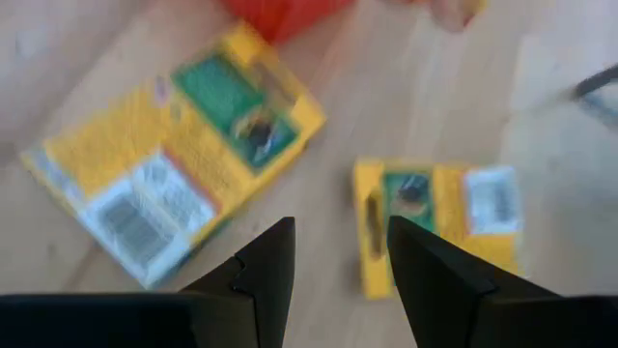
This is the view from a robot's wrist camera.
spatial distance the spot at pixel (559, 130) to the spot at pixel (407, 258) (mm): 243
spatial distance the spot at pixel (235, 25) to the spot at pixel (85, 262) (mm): 140
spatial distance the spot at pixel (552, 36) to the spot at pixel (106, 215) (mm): 366
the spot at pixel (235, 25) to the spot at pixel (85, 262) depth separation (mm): 50
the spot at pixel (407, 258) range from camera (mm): 88
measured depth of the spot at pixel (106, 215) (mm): 124
